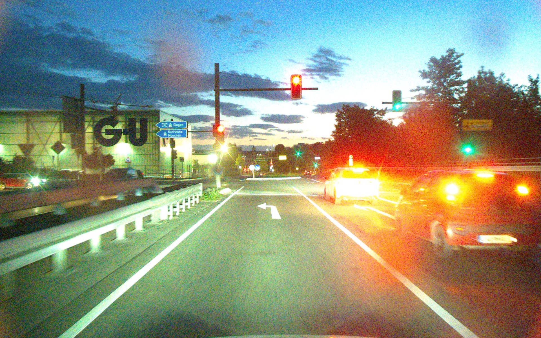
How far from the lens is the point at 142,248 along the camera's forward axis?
27.1 feet

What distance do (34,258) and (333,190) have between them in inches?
587

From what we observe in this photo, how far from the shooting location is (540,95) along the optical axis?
33139mm

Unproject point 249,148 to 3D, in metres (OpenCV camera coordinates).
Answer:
(-2.96, -1.99, 53.55)

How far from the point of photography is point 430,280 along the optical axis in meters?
6.08

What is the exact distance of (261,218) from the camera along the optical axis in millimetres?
13067

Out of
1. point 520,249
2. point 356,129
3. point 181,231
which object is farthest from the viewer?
point 356,129

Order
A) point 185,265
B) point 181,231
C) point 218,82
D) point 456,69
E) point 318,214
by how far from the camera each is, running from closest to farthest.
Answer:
point 185,265, point 181,231, point 318,214, point 218,82, point 456,69

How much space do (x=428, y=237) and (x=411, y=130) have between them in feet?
173

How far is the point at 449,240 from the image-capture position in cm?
741

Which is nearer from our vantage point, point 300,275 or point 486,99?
point 300,275

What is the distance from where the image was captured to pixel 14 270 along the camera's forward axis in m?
4.35

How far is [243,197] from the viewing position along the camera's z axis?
21643 mm

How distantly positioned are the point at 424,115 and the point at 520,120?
14754 millimetres

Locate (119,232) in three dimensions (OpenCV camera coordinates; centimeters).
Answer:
(-304, 124, 891)

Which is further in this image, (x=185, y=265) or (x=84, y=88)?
(x=84, y=88)

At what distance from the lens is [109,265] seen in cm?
686

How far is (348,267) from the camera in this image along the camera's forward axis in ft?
22.6

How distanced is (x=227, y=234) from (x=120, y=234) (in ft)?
7.32

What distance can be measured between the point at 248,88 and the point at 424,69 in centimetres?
2923

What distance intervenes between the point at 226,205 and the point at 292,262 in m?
9.88

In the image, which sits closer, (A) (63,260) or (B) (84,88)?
(A) (63,260)

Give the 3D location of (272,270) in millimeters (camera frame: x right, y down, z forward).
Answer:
(-36, 1457, 6660)
